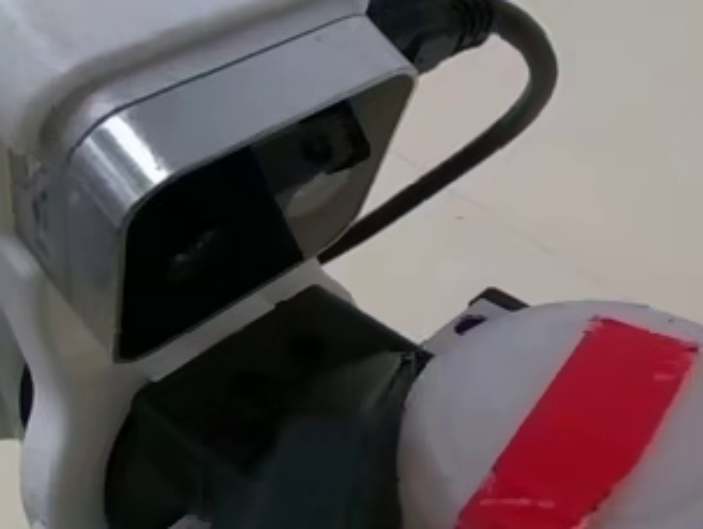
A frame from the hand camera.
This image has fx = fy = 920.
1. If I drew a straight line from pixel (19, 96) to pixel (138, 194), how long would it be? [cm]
1.6
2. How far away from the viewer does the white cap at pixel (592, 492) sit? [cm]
7.6
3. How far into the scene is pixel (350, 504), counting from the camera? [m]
0.069
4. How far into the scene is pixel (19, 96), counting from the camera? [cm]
10.0
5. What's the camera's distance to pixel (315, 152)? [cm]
11.6
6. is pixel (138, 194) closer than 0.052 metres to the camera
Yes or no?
no
